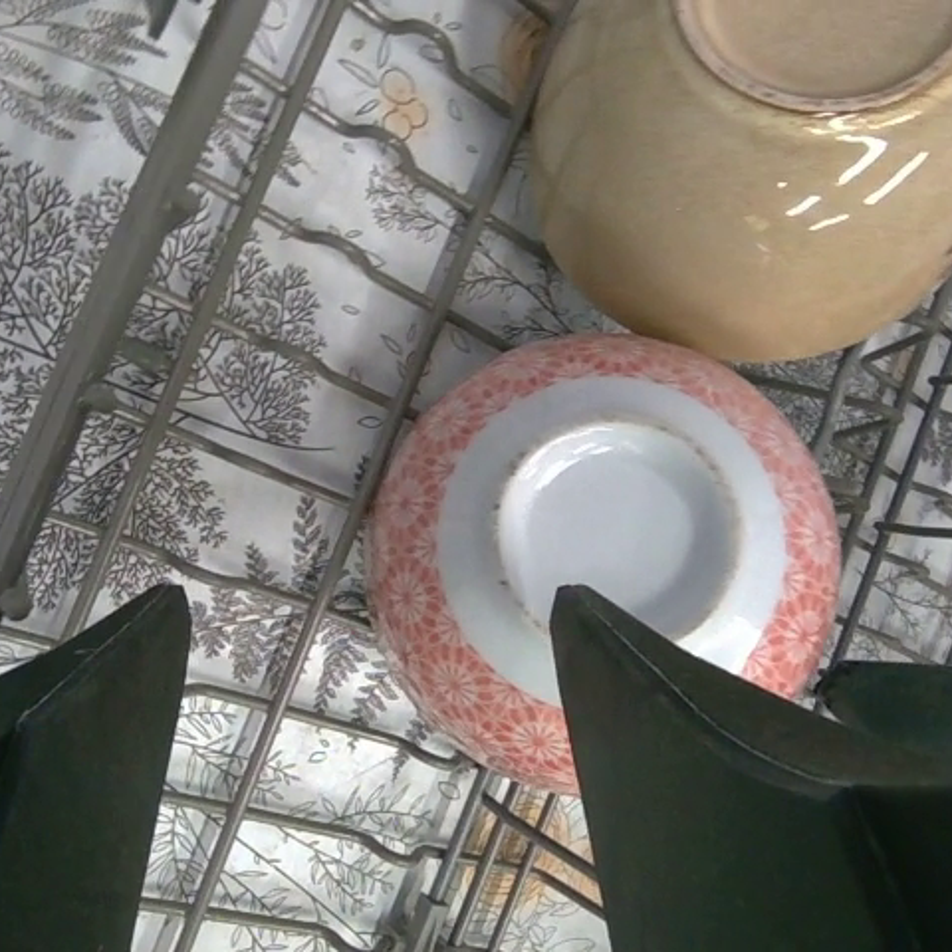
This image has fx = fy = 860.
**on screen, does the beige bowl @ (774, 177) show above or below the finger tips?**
Above

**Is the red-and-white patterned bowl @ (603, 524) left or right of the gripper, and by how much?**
Right by 44 mm

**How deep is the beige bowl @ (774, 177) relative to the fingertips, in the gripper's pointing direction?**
73 mm

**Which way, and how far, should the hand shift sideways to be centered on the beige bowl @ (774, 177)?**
Right by 79 mm

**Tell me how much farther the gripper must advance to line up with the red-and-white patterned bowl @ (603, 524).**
18 mm

